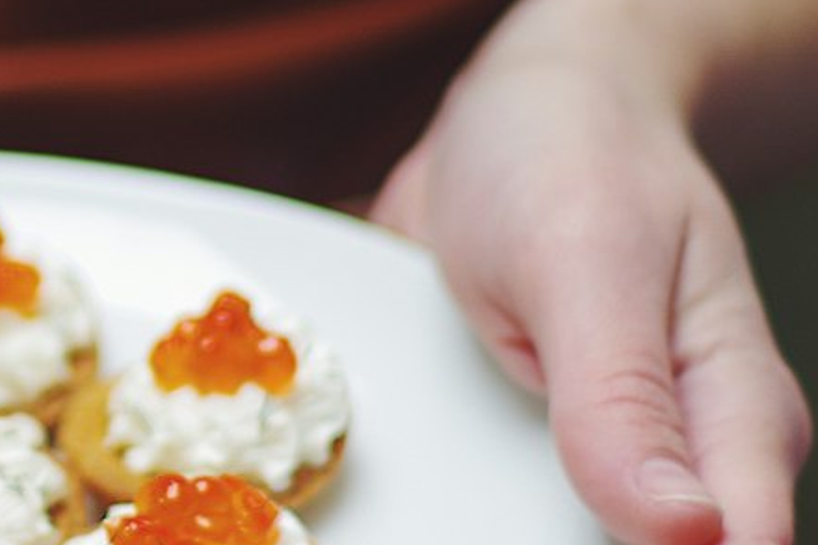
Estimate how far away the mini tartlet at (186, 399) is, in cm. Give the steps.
Edge pixels: (64, 413), (350, 412)
True size ≈ 5.1 cm
Size in pixels = √((350 - 64)² + (413 - 412)²) = 286 px
Focal length ≈ 3580 px
Depth = focal length · true size / size in pixels = 3580 · 5.1 / 286 = 63.8 cm
